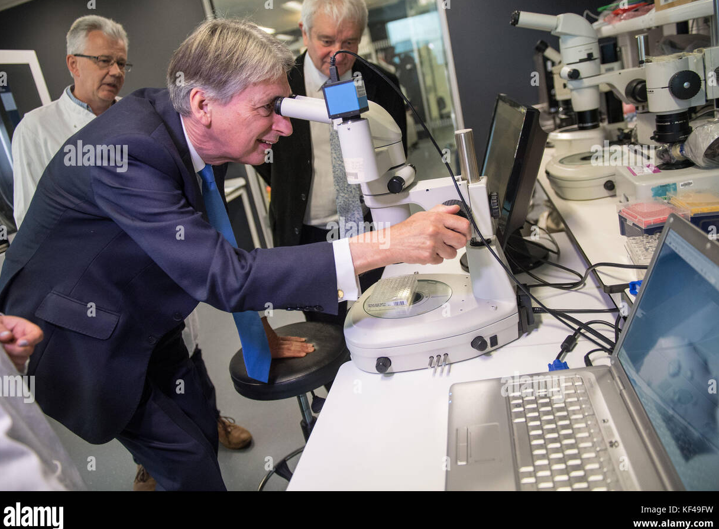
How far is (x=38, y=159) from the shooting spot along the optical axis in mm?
2184

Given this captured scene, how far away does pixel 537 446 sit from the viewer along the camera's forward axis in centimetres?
80

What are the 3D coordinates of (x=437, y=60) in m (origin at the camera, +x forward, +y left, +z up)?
(3.81, -0.55, 1.45)

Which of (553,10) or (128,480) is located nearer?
(128,480)

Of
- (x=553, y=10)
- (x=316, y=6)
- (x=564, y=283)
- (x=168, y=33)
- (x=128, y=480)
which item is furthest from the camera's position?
(x=168, y=33)

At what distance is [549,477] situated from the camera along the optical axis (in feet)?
2.44

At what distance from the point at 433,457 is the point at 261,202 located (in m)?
3.81

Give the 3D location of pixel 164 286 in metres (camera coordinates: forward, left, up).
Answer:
(1.24, 0.45, -0.05)

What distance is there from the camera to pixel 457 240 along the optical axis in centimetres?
104

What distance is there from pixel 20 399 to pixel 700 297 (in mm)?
904

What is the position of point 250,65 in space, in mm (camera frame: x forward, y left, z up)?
(1112, 225, 413)

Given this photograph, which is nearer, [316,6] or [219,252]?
[219,252]

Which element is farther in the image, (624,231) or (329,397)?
(624,231)

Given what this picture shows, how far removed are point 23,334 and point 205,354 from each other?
2407 mm

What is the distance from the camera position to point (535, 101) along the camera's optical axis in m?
3.62

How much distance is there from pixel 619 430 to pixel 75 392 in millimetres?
1076

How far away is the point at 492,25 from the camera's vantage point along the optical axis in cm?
357

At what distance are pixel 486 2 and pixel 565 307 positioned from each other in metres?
2.96

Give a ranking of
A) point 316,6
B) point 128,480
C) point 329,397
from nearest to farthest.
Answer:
point 329,397 → point 316,6 → point 128,480

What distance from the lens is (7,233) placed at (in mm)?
3065

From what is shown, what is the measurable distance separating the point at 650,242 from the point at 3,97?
3.52 metres

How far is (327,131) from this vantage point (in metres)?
2.06

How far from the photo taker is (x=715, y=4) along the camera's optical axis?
51.8 inches
